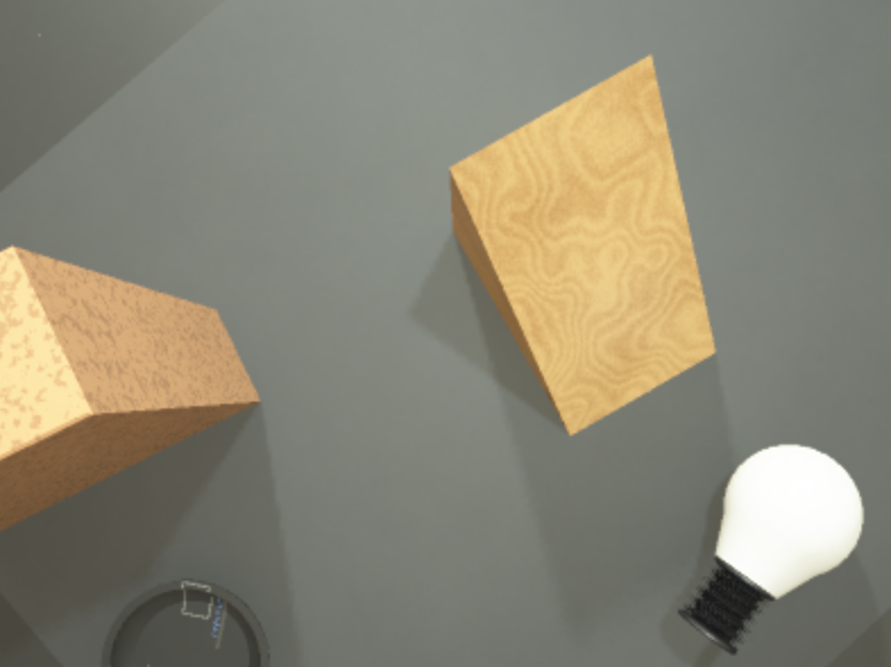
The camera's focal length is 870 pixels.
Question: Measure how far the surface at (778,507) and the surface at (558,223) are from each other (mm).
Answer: 127 millimeters.

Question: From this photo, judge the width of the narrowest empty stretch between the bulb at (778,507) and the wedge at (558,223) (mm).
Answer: 43 millimeters.

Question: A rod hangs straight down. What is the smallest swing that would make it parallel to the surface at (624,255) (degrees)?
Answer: 43°.

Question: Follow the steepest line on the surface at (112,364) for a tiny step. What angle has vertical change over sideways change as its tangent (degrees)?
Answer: 90°.

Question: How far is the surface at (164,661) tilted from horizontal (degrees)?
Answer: 0°.

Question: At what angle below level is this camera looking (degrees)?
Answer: 86°.

